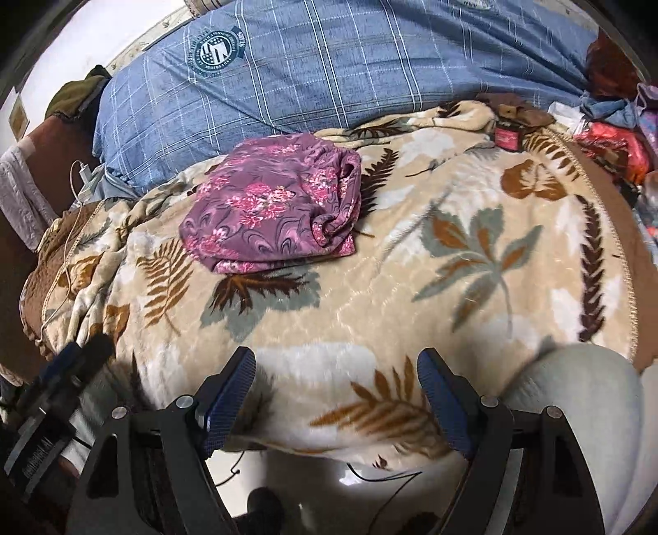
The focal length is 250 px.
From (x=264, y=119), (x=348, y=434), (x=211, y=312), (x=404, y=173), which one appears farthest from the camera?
(x=264, y=119)

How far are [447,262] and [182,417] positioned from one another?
0.234 meters

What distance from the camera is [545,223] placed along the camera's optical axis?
0.208m

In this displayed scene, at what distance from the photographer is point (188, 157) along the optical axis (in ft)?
1.599

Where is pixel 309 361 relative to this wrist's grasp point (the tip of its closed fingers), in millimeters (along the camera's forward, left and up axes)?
(84, 22, -33)

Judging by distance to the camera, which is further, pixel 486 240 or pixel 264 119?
pixel 264 119

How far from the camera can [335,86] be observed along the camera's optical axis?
38.0 centimetres

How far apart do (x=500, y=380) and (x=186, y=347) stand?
0.304 meters

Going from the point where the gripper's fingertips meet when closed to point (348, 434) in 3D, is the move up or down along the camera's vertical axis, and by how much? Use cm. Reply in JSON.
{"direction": "down", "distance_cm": 9.5}

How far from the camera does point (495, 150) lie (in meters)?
0.316

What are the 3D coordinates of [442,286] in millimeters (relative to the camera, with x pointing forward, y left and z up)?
(214, -99, -4)

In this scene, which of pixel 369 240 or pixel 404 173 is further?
pixel 404 173

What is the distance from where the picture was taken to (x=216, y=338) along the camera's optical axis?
0.233 meters

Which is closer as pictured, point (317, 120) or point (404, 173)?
point (404, 173)

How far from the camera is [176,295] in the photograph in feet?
0.910

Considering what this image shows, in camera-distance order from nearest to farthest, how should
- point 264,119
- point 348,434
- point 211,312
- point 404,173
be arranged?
point 348,434, point 211,312, point 404,173, point 264,119

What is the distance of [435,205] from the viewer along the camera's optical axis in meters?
0.256

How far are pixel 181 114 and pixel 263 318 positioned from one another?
556 millimetres

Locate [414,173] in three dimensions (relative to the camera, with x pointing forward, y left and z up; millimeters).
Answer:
(311, -111, 147)

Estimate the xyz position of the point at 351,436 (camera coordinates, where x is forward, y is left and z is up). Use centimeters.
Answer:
(18.8, -1.5, -13.3)

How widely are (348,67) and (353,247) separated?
1.268ft

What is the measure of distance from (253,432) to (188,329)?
13.1 cm

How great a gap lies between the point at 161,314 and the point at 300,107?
0.445 metres

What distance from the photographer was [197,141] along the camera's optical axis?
1.518ft

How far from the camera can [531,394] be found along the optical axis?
0.486 ft

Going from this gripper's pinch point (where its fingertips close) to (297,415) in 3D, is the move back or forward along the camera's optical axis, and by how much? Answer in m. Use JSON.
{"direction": "forward", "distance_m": 0.064}

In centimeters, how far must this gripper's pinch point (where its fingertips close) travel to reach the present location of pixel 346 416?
9.8
